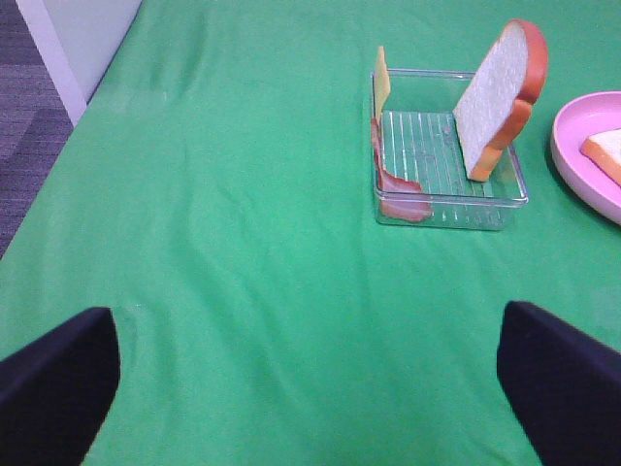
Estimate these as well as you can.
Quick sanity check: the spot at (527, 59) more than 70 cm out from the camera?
No.
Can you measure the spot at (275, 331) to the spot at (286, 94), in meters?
0.315 m.
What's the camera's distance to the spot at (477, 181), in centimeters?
49.8 cm.
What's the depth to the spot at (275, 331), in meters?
0.388 m.
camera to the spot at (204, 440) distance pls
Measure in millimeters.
336 mm.
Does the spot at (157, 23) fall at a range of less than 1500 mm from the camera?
Yes.
